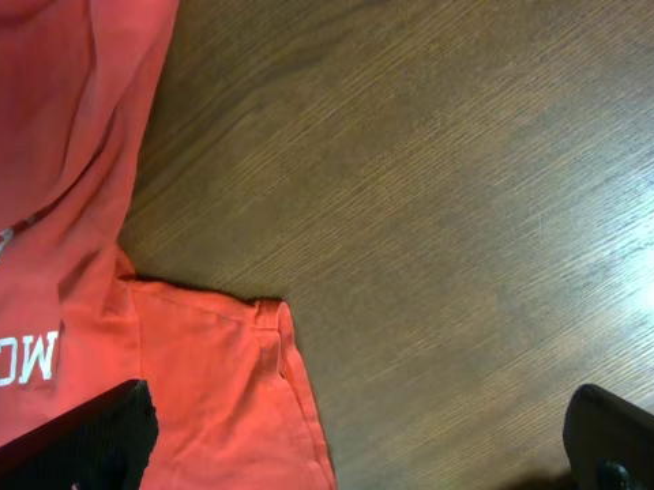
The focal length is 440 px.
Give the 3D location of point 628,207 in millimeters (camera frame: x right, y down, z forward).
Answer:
(174, -22, 241)

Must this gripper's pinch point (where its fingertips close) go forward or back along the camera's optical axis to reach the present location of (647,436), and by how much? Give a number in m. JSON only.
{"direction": "back", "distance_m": 0.028}

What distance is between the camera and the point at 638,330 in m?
0.258

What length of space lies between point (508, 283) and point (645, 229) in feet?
0.273

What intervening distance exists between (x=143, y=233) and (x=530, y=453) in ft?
0.984

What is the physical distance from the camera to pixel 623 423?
2.84 inches

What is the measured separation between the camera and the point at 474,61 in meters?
0.238

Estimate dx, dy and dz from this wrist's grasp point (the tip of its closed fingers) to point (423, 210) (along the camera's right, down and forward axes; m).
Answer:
(0.051, -0.055, 0.169)

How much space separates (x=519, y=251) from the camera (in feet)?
0.849

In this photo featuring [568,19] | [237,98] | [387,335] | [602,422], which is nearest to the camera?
[602,422]

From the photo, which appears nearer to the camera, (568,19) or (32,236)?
(568,19)

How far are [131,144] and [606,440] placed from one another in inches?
11.23

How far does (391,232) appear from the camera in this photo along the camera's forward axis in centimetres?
27.0

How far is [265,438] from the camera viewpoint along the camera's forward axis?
0.325 meters

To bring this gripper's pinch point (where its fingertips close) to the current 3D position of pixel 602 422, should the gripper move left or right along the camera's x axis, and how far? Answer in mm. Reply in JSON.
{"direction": "right", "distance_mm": 45}

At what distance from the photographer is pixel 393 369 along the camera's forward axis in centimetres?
29.3

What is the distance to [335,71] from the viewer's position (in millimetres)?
253

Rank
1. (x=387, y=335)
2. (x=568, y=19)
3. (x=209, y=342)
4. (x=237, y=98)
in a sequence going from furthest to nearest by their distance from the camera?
1. (x=209, y=342)
2. (x=387, y=335)
3. (x=237, y=98)
4. (x=568, y=19)

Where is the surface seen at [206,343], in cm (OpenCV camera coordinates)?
(-8.3, 6.8, 31.3)

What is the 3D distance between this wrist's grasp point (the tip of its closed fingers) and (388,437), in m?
0.238

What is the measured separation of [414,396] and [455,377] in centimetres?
3.1

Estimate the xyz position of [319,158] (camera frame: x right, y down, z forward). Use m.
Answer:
(-0.004, -0.052, 0.267)

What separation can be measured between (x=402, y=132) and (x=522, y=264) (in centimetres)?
10.8

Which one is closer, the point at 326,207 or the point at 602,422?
the point at 602,422

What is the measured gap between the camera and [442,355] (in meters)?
0.284

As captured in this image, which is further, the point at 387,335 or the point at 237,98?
the point at 387,335
